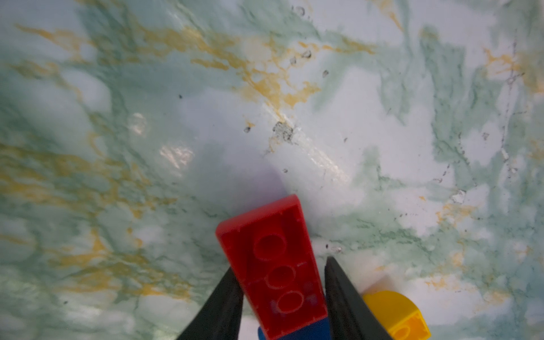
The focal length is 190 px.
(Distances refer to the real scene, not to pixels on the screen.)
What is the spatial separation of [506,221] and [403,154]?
0.383 feet

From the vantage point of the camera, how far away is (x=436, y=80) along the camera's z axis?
9.3 centimetres

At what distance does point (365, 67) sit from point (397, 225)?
0.091 metres

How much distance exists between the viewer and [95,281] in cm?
8.8

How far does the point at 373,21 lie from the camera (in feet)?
0.258

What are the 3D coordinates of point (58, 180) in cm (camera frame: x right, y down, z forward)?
(-8.6, 0.8, 7.3)

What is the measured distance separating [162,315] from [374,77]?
155mm

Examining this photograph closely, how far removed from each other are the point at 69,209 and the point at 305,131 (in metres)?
0.102

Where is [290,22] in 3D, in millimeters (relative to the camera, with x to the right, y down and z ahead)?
(3, -48, 73)

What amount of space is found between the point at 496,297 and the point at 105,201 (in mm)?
299

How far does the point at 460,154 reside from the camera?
111mm

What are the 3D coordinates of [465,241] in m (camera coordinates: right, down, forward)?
(0.131, 0.057, 0.137)

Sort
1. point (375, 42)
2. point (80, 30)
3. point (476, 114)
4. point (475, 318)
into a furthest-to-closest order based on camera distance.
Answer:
point (475, 318) > point (476, 114) > point (375, 42) > point (80, 30)

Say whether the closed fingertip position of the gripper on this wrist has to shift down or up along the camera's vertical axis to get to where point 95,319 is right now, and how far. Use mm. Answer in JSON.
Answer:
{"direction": "down", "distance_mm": 24}

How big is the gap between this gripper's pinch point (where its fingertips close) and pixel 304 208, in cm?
3.0

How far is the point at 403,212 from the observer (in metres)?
0.115

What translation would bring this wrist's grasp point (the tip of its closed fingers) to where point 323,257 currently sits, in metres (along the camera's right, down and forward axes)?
(0.025, 0.004, 0.019)

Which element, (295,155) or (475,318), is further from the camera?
(475,318)

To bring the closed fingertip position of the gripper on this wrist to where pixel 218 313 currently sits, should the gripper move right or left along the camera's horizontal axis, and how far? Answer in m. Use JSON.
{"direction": "left", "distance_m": 0.020}

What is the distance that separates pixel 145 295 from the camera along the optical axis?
96 millimetres

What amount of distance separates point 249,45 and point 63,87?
6.5 cm

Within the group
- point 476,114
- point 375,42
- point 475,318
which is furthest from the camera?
point 475,318

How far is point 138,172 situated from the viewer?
0.254 ft

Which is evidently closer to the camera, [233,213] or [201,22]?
[201,22]

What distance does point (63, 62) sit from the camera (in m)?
0.063

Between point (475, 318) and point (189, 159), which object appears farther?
point (475, 318)

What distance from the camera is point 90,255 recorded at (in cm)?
8.4
